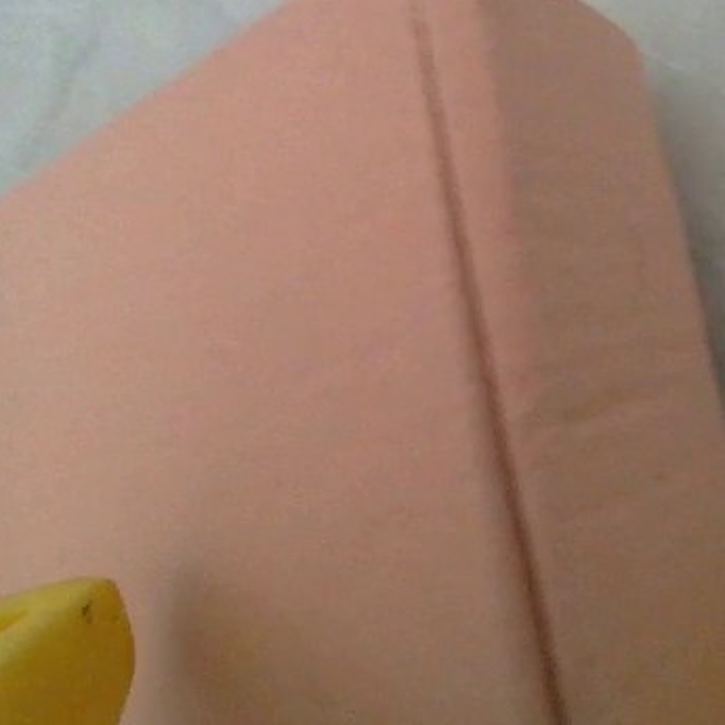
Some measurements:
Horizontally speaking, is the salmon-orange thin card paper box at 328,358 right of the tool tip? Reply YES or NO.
NO
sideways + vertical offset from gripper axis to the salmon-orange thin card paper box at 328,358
left 1.7 cm; up 3.0 cm
